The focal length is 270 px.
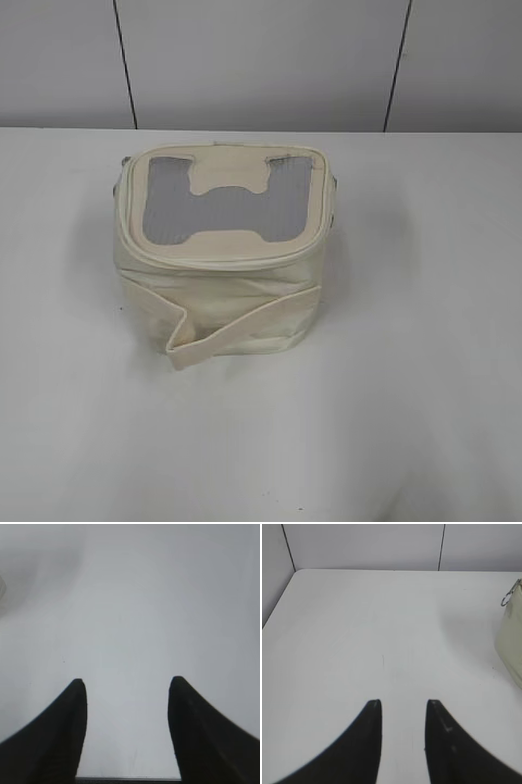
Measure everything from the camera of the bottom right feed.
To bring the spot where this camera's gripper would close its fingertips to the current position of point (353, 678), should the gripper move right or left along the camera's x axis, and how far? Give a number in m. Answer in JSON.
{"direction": "left", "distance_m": 0.069}

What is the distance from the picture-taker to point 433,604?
599 millimetres

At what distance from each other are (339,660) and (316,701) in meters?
0.089

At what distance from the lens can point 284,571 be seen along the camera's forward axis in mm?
679

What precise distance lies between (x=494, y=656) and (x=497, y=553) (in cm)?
38.5

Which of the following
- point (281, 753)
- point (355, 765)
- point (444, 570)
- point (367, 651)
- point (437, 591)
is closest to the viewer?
point (355, 765)

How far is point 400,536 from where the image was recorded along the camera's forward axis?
0.681 metres

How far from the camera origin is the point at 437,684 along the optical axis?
1.446 ft

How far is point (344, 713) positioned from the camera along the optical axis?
405mm

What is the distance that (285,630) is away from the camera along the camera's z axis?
0.543 m

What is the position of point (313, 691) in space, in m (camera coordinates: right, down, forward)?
(-0.126, 0.060, 0.436)

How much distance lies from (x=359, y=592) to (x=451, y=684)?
330mm

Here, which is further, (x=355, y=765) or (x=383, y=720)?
(x=383, y=720)

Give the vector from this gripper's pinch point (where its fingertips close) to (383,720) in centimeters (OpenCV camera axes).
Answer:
(-1.7, 6.7, 27.4)

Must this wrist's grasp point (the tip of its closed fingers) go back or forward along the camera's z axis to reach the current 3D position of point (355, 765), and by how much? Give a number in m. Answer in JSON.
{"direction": "back", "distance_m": 0.050}

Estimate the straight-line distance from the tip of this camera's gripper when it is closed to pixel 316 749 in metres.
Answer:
0.286

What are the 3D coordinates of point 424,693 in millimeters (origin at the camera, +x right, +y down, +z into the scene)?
(52, 64, 427)

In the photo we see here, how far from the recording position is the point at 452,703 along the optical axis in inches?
16.32

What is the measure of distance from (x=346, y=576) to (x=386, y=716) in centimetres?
43.0

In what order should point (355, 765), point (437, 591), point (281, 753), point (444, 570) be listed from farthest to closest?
point (444, 570), point (437, 591), point (281, 753), point (355, 765)

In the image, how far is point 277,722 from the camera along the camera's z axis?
15.67 inches

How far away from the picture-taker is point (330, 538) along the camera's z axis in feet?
2.228

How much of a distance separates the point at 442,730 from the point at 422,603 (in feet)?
1.756

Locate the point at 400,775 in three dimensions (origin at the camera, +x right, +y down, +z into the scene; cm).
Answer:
(1.1, 15.2, 34.2)

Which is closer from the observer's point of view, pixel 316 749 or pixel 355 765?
pixel 355 765

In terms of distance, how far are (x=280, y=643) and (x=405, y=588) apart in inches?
12.25

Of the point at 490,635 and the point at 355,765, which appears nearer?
the point at 355,765
